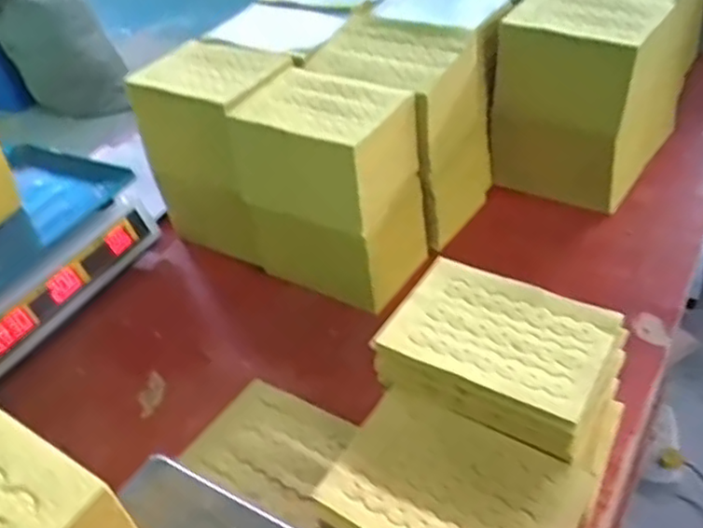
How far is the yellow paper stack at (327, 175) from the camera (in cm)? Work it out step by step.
Endpoints: (330, 75), (330, 297)
Actual size ≈ 24.8 cm
Size in pixels = 297 - 75 = 222 px
Focal length ≈ 670 px
Distance from the camera = focal length · actual size / size in pixels = 670 · 24.8 / 222 = 74.8 cm
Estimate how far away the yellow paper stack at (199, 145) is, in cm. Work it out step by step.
Endpoints: (216, 43), (218, 251)
Actual size ≈ 25.9 cm
Size in pixels = √((218 - 216)² + (251 - 43)²) = 208 px
Distance from the camera = focal length · actual size / size in pixels = 670 · 25.9 / 208 = 83.4 cm
